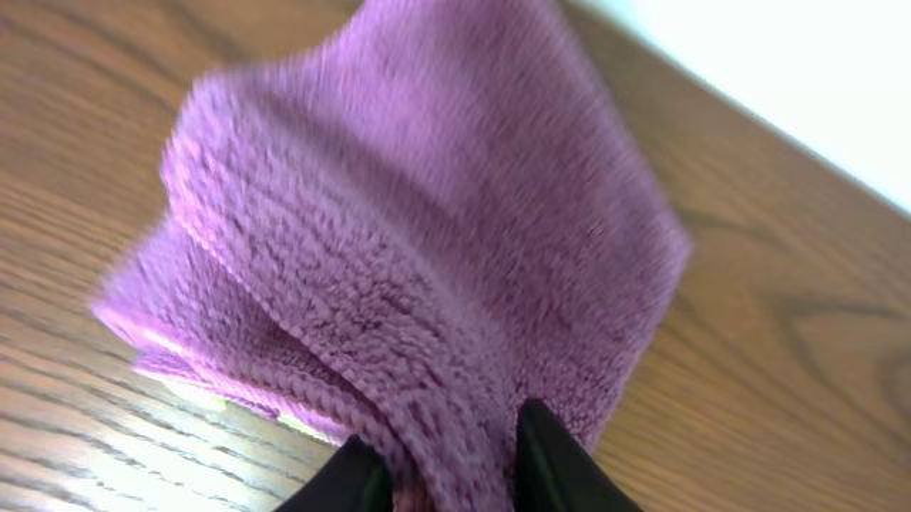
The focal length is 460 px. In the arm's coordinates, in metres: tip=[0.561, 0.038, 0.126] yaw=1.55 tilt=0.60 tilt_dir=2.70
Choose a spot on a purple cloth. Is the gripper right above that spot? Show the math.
Purple cloth: at (437, 151)
Where the gripper would land: (382, 348)
Error right in the image ≈ 0.023 m
Error up in the image ≈ 0.094 m
Image right, in the arm's axes = (cos(yaw), sin(yaw)) = (cos(1.55), sin(1.55)) = (0.021, 1.000)
Image up, in the arm's axes = (-sin(yaw), cos(yaw)) = (-1.000, 0.021)
Move = error right × image right + error up × image up = 0.023 × (0.021, 1.000) + 0.094 × (-1.000, 0.021) = (-0.094, 0.025) m
Target = tip + move = (0.561, 0.038) + (-0.094, 0.025) = (0.467, 0.063) m
Distance to move = √((-0.094)² + 0.025²) = 0.097 m
Lined up (within 0.02 m)? 0.097 ≥ 0.02, so no
